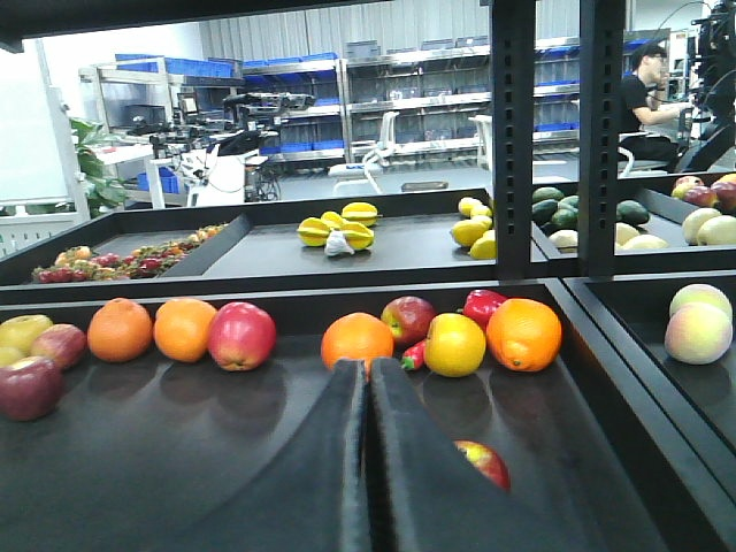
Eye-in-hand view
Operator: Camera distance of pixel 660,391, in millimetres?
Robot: Approximately 548 mm.
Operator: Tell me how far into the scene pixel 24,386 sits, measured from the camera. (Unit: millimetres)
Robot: Close to 706 mm.
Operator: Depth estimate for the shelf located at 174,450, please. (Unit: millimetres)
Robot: Looks like 641 mm.
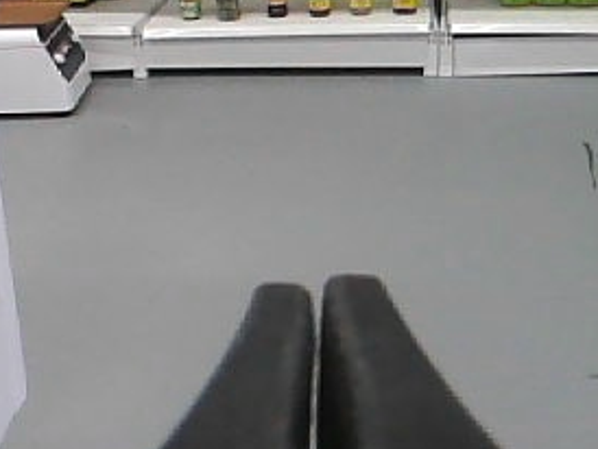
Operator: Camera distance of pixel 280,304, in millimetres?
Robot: Approximately 146 mm.
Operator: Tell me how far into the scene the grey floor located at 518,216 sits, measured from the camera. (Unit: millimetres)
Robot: Close to 2302 mm.
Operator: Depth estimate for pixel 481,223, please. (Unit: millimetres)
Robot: Looks like 2286 mm.
